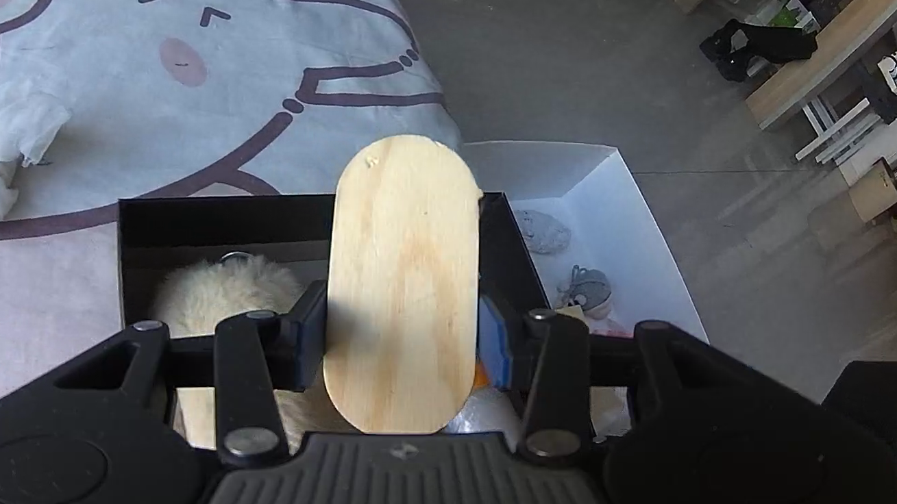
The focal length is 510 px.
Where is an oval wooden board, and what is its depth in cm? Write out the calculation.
Position in the image: (405, 231)
Edge pixels: (327, 282), (477, 287)
Span in pixels = √((477 - 327)² + (287 - 282)²) = 150 px
Physical span ≈ 4.2 cm
Depth = focal length × physical span / span in pixels = 510 × 4.2 / 150 = 14.3 cm
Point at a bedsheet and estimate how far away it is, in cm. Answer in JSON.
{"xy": [207, 65], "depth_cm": 32.9}
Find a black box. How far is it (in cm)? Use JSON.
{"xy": [162, 235], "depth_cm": 20.8}
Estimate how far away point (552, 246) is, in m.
0.599
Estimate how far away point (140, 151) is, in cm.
27.2
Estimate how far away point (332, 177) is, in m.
0.324
